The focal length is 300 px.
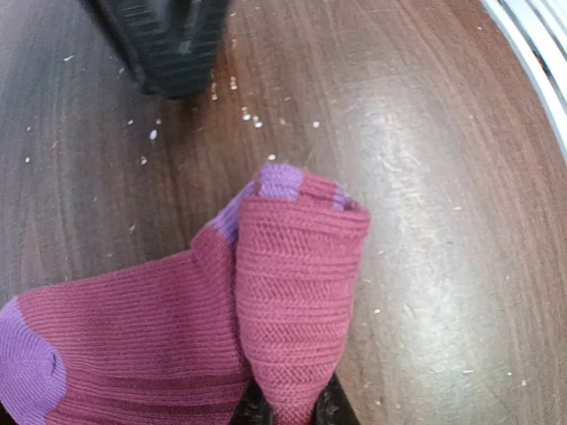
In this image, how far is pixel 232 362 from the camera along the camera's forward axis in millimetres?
87

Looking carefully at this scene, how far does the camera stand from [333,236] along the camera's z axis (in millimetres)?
71

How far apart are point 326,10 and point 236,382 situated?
163mm

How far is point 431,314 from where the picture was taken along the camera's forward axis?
9.8 cm

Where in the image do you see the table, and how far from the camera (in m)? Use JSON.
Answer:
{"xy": [425, 133], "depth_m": 0.108}

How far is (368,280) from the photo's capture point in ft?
0.333

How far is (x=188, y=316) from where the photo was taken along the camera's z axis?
0.093 metres

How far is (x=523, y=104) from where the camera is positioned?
107 mm

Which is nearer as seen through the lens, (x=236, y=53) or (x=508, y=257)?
(x=508, y=257)

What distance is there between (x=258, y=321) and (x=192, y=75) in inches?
2.87

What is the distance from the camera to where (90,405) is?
0.293 feet

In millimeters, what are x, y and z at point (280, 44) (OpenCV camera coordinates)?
(-5, -79, 118)

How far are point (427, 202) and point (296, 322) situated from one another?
69 millimetres

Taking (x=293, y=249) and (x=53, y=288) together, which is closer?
(x=293, y=249)

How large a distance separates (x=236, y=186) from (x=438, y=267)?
0.081 meters

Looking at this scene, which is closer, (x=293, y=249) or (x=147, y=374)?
(x=293, y=249)

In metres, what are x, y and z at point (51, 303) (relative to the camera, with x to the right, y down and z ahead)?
(-0.106, 0.036, 0.099)

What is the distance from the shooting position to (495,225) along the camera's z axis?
0.330 ft
